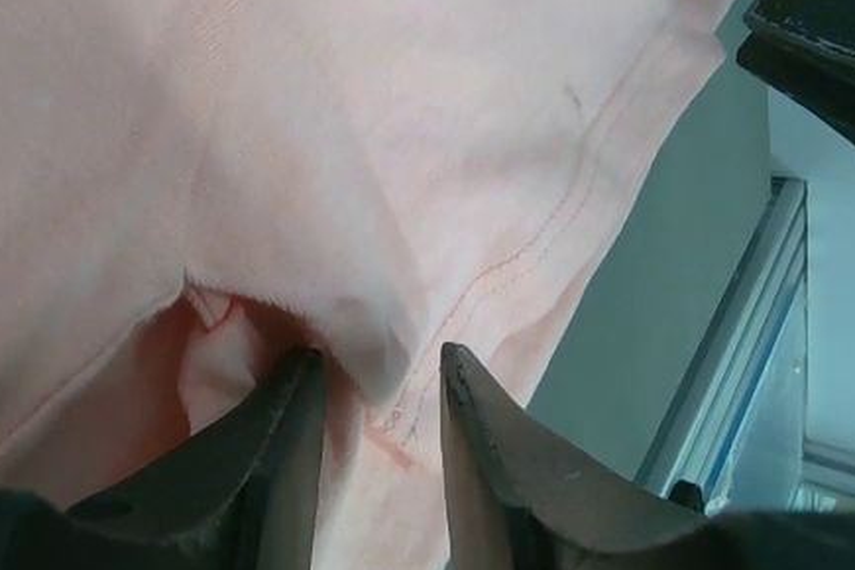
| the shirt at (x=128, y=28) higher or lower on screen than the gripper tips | Higher. |
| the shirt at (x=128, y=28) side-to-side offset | Left by 3 cm. |
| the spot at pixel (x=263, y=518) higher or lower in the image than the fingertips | Lower. |
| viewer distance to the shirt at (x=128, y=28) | 10 cm. |
